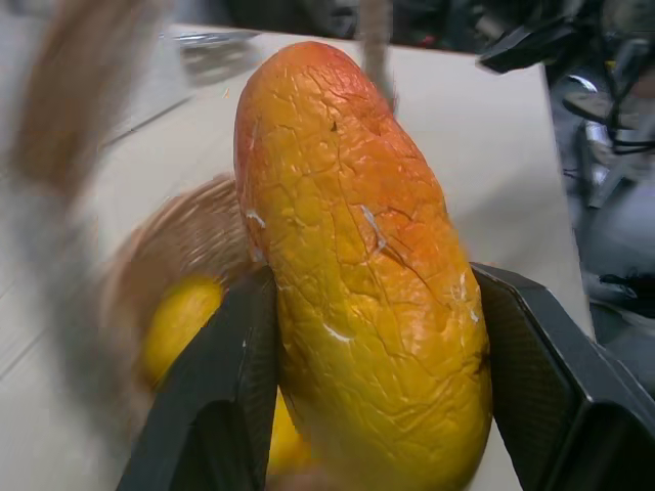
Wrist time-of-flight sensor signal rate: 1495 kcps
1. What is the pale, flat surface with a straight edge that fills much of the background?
A tabletop
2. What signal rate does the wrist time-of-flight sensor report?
The wrist time-of-flight sensor reports a signal rate of 1495 kcps.
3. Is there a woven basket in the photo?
Yes, there is a woven basket in the photo.
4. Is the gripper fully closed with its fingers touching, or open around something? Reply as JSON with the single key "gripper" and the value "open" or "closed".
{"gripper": "open"}
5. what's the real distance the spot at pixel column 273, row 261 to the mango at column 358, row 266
approx. 20 mm
